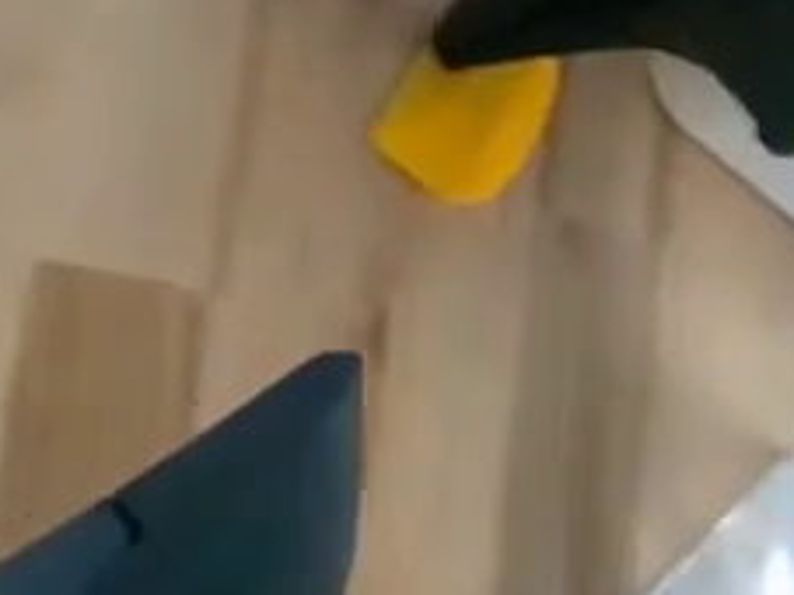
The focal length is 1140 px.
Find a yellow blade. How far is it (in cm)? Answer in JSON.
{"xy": [466, 124], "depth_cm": 30.5}
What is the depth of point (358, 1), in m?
0.291
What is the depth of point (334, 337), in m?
0.274
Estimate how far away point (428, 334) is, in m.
0.293
